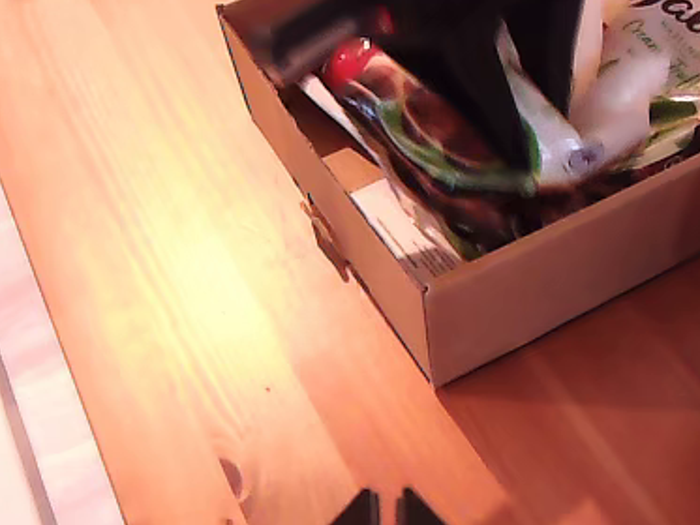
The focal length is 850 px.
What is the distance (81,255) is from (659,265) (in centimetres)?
27.0

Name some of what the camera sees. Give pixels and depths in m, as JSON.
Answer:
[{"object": "desk", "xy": [194, 259], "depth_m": 0.412}]

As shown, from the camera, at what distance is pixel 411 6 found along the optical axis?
0.908 ft

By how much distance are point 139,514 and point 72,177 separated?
202mm

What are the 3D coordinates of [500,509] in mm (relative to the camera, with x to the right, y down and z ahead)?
(57, 93, 312)

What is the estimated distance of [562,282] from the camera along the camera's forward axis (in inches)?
12.63

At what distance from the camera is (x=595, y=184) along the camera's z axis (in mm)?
335

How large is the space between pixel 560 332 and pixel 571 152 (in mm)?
83

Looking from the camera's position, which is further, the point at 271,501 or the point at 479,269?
the point at 271,501

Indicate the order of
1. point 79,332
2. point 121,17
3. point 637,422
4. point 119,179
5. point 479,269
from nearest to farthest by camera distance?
point 479,269
point 637,422
point 79,332
point 119,179
point 121,17

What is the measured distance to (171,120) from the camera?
47.7cm

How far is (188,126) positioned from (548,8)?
22.9cm

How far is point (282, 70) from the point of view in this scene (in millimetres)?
280

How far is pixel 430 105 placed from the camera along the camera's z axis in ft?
1.096

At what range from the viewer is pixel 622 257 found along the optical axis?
33.0 centimetres

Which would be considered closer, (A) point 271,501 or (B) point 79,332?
(A) point 271,501

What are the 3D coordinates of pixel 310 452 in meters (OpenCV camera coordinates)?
(-0.016, 0.077, 0.339)

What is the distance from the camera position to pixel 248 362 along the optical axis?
37.0cm
